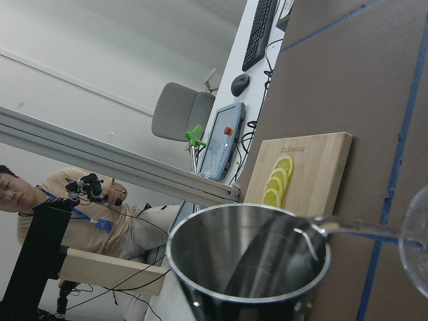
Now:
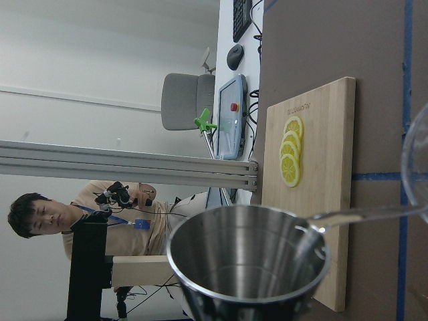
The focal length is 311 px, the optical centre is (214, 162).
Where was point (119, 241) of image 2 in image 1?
[77, 233]
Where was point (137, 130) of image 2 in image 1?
[124, 127]
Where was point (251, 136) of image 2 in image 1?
[237, 163]
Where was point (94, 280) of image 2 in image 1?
[42, 268]
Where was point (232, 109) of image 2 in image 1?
[225, 132]
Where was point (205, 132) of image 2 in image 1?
[193, 147]
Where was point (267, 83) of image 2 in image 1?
[267, 117]
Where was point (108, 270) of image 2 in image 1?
[59, 261]
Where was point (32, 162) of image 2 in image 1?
[20, 134]
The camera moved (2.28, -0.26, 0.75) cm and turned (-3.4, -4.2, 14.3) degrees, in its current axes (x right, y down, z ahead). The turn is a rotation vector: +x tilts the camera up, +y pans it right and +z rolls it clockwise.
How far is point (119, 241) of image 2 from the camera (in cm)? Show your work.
Match in image 1: (77, 233)
Lens distortion: small
Corrected for the turn = (77, 233) rotated by (3.4, 4.2, -14.3) degrees = (123, 240)
Disparity in x = 123 - 119 = 4 px, too small to triangulate
Depth by eye ≈ 168.6 cm
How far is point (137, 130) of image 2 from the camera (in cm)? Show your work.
Match in image 1: (124, 127)
Lens distortion: small
Corrected for the turn = (124, 127) rotated by (3.4, 4.2, -14.3) degrees = (140, 130)
Disparity in x = 140 - 137 = 3 px, too small to triangulate
Depth by eye ≈ 256.2 cm
